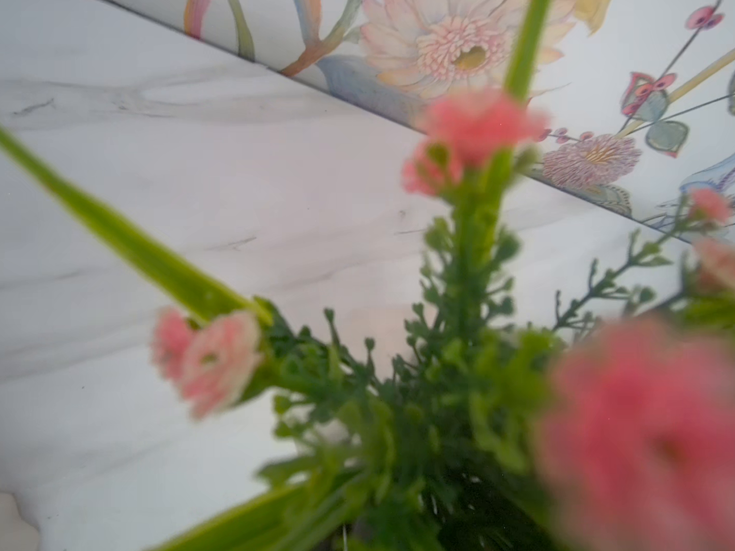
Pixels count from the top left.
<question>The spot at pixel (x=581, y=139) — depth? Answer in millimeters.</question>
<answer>312 millimeters from the camera.</answer>
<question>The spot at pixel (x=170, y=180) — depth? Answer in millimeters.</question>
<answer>215 millimeters from the camera.</answer>
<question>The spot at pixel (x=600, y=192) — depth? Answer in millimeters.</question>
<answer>384 millimeters from the camera.</answer>
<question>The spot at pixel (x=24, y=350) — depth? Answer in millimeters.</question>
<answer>169 millimeters from the camera.</answer>
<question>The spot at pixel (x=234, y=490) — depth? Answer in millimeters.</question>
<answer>191 millimeters from the camera.</answer>
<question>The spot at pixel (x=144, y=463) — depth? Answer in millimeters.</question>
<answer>178 millimeters from the camera.</answer>
